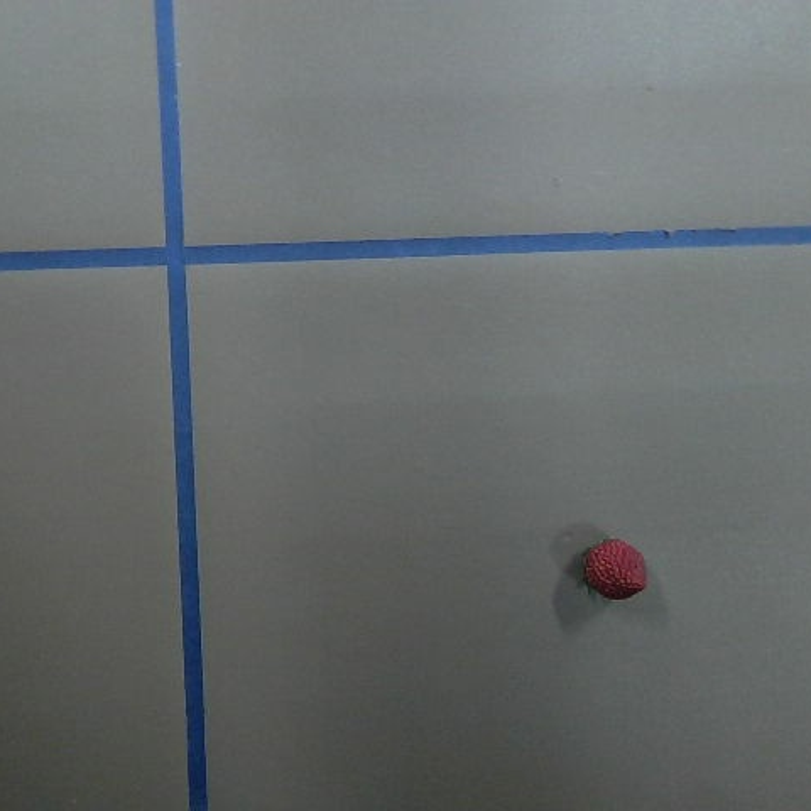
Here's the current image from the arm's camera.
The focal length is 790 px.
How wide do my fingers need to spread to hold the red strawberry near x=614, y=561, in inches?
1.1
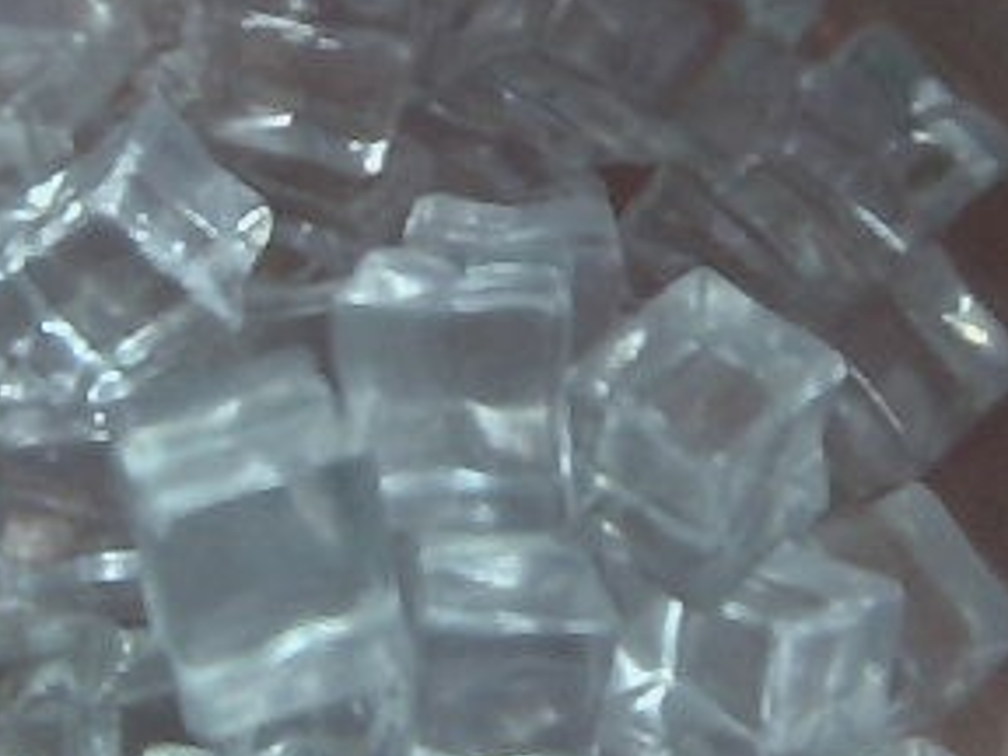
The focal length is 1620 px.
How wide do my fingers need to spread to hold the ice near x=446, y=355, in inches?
0.8
